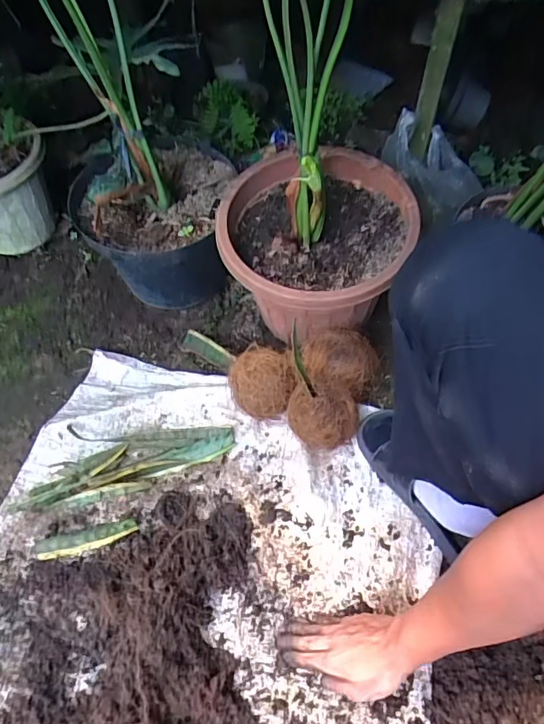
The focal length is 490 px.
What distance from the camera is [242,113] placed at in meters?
1.146

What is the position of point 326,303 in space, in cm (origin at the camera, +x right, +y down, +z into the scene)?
(7.4, -7.9, 66.6)

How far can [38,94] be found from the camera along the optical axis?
1160 millimetres

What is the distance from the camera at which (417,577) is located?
659mm

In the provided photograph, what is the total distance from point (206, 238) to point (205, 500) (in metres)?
0.399

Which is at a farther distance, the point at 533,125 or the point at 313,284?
the point at 533,125

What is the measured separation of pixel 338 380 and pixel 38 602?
50.7 centimetres

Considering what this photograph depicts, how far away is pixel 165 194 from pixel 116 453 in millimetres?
413

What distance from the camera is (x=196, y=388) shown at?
0.828 m

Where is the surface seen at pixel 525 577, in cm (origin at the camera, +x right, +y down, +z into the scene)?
(18.2, 15.5, 34.5)

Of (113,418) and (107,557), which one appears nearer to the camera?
(107,557)

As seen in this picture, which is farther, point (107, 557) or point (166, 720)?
point (107, 557)

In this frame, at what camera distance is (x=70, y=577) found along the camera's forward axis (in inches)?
25.82

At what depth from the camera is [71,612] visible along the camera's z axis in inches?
25.04

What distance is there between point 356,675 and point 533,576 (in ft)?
0.933

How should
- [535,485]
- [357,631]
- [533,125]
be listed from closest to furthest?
[535,485]
[357,631]
[533,125]

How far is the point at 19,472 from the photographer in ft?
2.469

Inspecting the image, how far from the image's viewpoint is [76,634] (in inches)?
24.67

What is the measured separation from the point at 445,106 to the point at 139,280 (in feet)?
2.651

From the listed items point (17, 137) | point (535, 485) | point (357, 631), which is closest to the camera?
point (535, 485)

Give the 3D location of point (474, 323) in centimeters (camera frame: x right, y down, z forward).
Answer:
(12.8, -2.4, 30.9)

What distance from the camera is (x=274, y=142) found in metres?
1.071

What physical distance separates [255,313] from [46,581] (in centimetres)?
54.6
